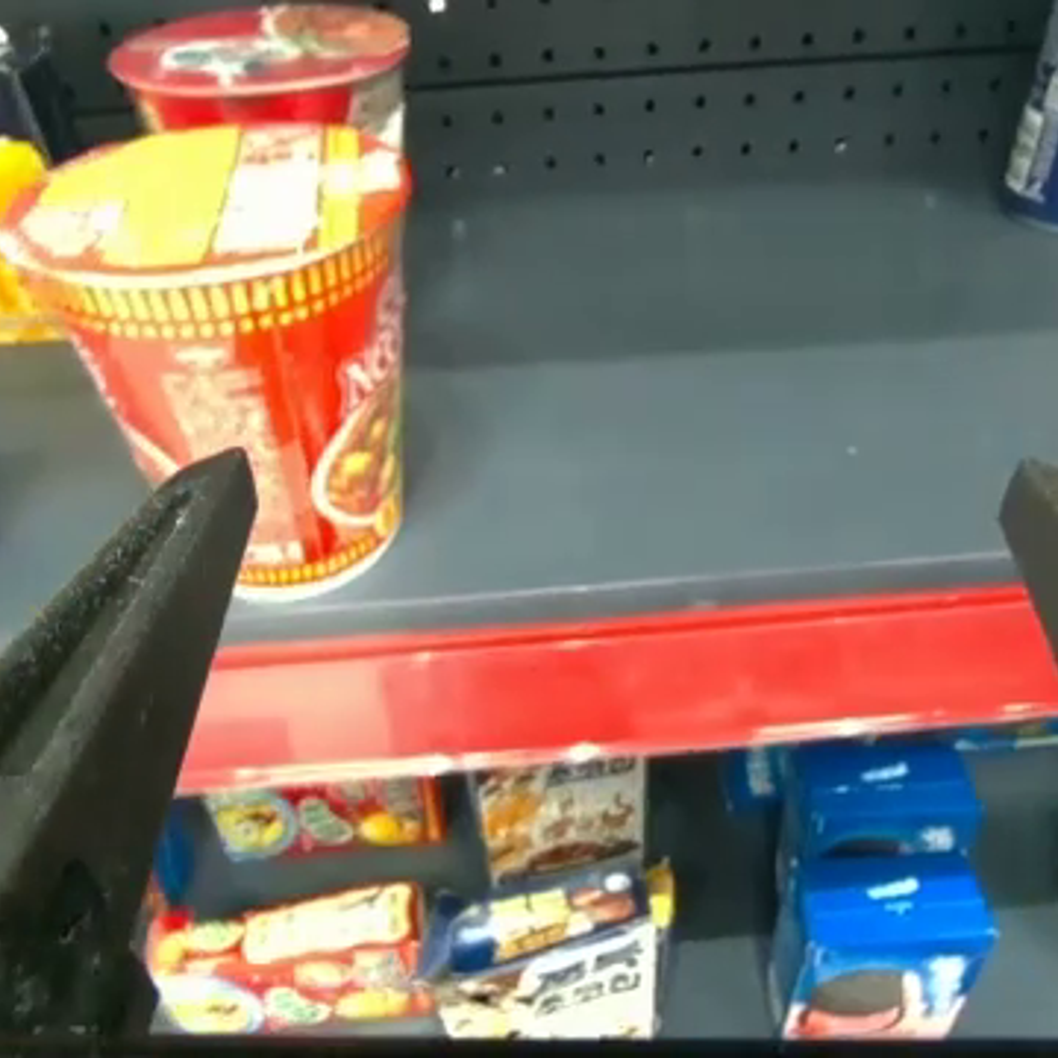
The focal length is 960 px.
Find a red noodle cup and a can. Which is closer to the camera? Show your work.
Red noodle cup: pixel (295, 60), depth ≈ 31.6 cm
Can: pixel (204, 245), depth ≈ 20.8 cm
Compare the depths: 20.8 < 31.6
Closer: can
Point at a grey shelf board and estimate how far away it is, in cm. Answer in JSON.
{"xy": [745, 371], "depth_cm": 34.4}
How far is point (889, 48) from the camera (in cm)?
42.7
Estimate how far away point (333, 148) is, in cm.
24.9
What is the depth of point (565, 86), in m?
0.432
